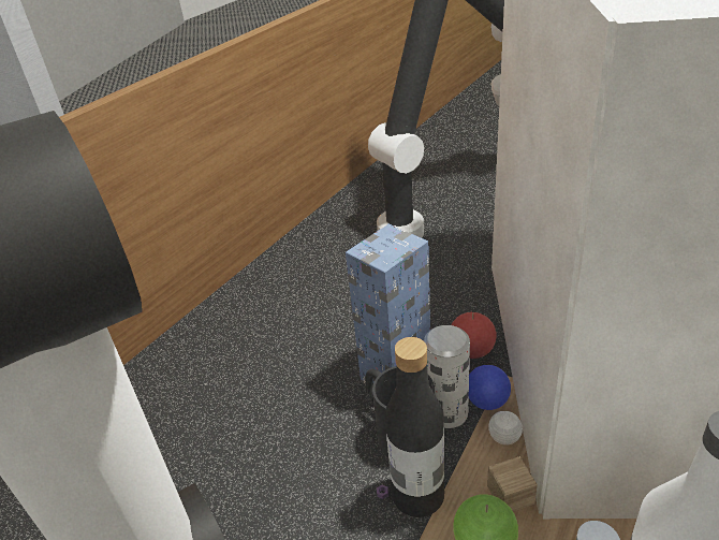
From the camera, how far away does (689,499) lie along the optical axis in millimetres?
446

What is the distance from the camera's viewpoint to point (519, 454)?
29.93 inches

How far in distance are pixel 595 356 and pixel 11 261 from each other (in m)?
0.453

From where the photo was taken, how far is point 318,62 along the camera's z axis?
112.5 cm

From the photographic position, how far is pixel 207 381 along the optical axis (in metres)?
0.902

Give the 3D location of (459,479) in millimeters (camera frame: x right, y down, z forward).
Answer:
(117, 244, 741)

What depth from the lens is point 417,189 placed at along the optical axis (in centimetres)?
127.7

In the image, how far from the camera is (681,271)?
0.483 meters

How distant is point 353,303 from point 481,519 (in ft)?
0.941

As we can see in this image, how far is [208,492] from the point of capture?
75.8 cm

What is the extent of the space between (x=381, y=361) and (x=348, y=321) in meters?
0.180

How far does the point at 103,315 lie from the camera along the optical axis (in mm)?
289

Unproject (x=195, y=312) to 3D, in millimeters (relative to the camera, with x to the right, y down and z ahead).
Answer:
(-263, 69, 1026)

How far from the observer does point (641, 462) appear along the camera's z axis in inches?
24.63

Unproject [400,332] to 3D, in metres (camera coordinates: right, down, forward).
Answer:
(0.051, 0.076, 0.779)

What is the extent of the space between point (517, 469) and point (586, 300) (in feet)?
0.906

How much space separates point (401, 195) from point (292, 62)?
0.291 metres

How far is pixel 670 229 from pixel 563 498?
34.1 centimetres
